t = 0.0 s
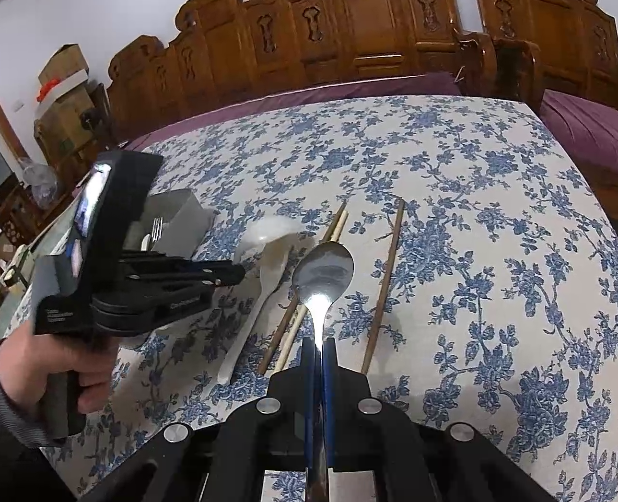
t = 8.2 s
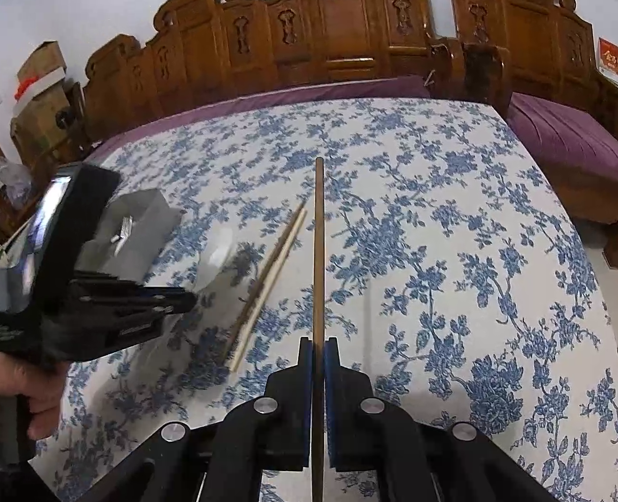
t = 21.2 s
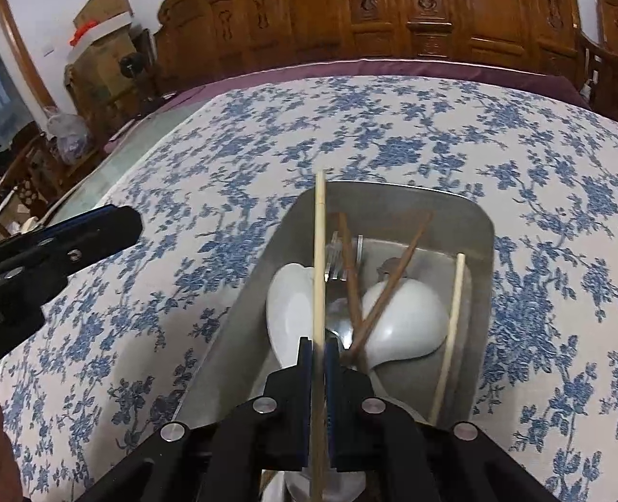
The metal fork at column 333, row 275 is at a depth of 19.7 cm.
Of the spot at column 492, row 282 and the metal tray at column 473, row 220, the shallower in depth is the spot at column 492, row 282.
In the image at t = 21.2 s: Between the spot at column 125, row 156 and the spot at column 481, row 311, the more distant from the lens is the spot at column 125, row 156.
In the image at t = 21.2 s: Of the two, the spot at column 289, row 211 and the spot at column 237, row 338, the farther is the spot at column 289, row 211.
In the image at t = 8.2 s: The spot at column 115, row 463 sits 16.6 cm from the camera.
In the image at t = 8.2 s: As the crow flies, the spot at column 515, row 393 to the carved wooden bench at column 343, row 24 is 131.1 cm.
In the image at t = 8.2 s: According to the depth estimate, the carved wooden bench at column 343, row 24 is 95.0 cm from the camera.
